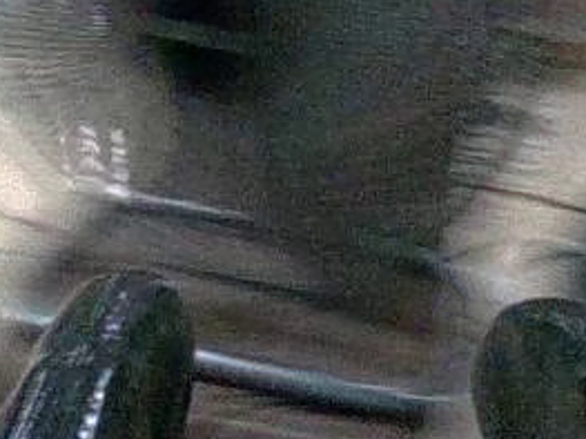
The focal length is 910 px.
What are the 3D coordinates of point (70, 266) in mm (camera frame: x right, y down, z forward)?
(-188, 40, 758)

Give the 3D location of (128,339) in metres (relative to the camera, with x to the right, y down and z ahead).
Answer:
(-0.015, 0.011, 0.083)

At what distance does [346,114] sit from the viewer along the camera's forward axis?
65.4 centimetres

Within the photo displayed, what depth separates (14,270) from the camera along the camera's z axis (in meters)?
0.749

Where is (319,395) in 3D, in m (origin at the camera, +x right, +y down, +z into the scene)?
(0.018, 0.124, 0.632)

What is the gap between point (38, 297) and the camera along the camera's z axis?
71.3 cm

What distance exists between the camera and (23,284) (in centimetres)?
73.0

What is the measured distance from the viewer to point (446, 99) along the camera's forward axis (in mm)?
670

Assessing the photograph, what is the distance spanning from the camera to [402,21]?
2.012ft

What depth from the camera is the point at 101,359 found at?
0.255 feet

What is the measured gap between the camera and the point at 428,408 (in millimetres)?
640

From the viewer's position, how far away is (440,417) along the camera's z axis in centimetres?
65.0
